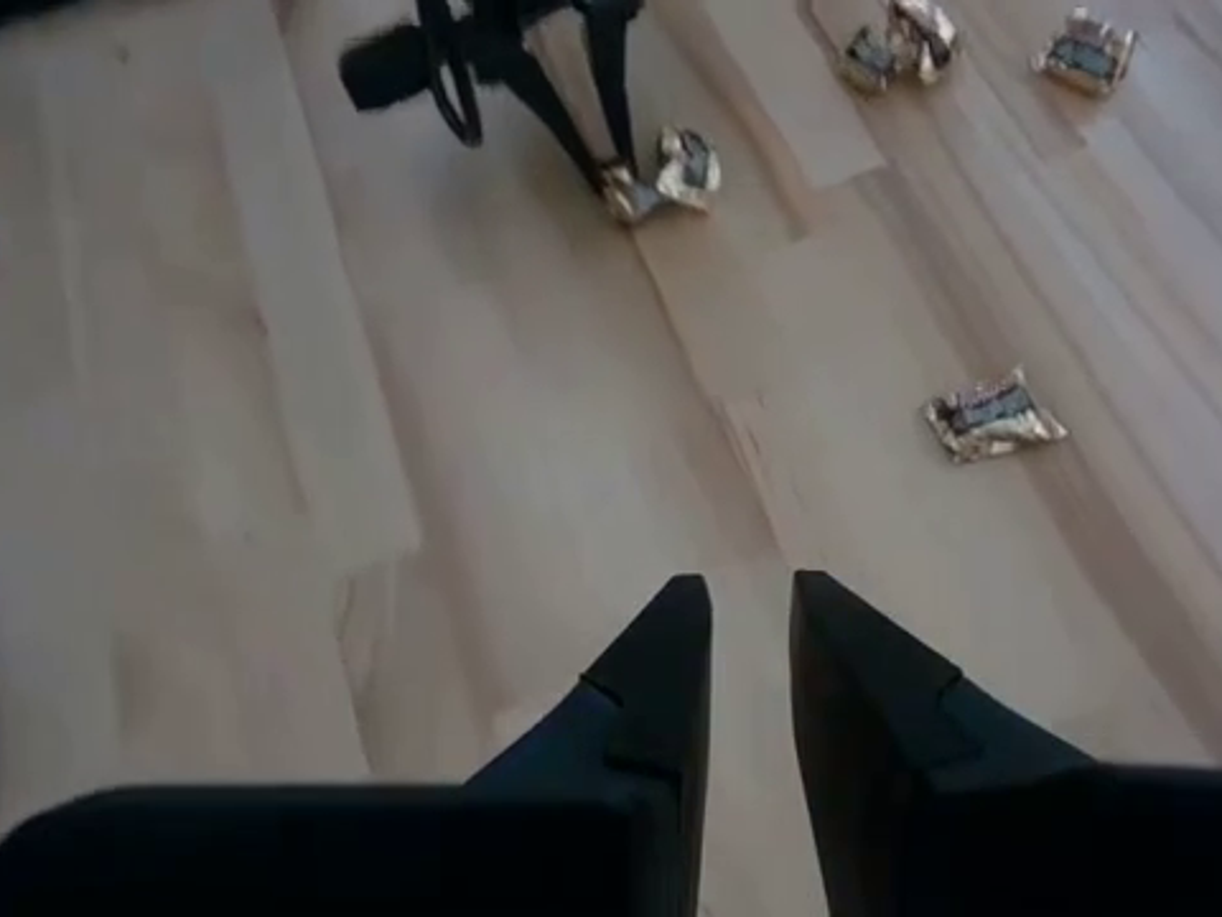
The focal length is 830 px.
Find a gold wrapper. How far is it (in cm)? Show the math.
Pixel: (986, 421)
Endpoints: (939, 440), (1035, 405)
Span in the image = sqrt((1035 - 939)^2 + (440 - 405)^2) = 102 px
True span: about 4.4 cm
Depth = focal length * true span / span in the image = 830 * 4.4 / 102 = 35.8 cm
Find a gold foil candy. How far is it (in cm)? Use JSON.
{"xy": [1088, 54], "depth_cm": 41.4}
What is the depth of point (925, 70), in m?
0.422
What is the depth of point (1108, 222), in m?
0.396
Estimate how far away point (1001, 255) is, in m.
0.392
